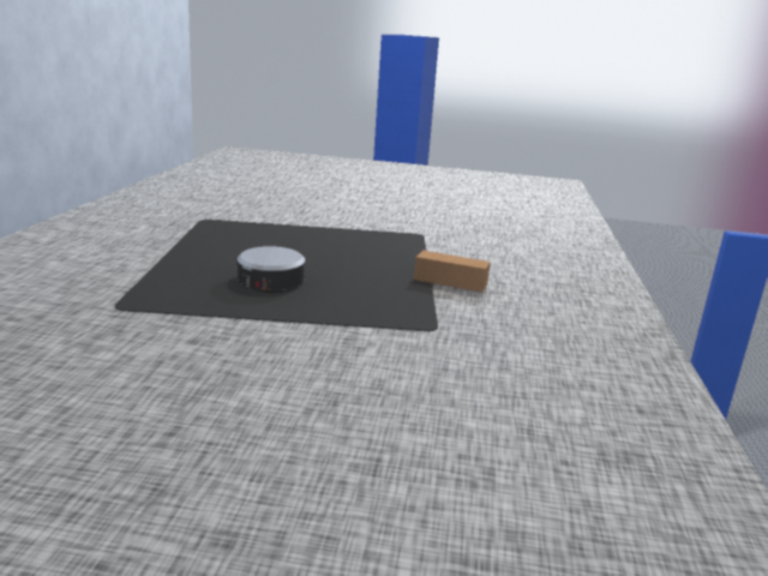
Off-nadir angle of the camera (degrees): 69
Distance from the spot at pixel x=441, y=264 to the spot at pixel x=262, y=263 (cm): 23.5
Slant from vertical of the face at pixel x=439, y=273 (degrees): 0
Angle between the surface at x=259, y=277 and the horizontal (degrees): 90
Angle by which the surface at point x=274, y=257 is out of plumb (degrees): 90
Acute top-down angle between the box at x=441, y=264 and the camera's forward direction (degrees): 72
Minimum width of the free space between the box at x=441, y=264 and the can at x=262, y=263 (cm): 14.9
